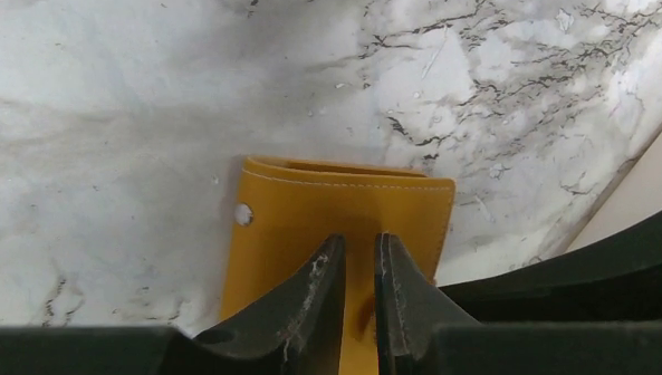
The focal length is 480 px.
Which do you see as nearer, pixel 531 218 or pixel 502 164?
pixel 502 164

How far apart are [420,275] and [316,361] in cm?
3.2

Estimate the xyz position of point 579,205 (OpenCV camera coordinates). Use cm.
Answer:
(13.0, 1.0, 24.0)

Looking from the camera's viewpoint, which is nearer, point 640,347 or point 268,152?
point 640,347

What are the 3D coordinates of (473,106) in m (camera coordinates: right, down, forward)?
(0.056, -0.031, 0.182)

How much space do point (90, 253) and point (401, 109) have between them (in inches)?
4.08

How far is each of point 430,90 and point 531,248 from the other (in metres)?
0.11

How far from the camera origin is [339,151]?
162 millimetres

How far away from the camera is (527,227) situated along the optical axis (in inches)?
8.81

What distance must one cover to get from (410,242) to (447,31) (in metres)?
0.07

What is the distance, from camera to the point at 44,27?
11.5 centimetres

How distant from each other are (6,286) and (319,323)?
8.9cm

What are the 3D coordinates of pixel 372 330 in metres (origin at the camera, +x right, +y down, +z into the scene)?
(0.015, 0.050, 0.168)

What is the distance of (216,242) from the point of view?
152 mm

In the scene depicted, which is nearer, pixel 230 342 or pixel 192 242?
pixel 230 342

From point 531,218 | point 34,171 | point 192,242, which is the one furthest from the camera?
point 531,218

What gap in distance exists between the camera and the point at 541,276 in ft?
0.42

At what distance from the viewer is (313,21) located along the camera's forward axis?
0.468 feet

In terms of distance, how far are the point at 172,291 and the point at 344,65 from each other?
0.284 ft

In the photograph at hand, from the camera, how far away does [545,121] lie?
0.20m

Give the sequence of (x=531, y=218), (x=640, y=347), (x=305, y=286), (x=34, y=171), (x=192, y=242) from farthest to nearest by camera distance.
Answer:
(x=531, y=218)
(x=192, y=242)
(x=34, y=171)
(x=305, y=286)
(x=640, y=347)

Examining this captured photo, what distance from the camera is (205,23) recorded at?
130 mm

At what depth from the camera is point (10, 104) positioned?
117 millimetres
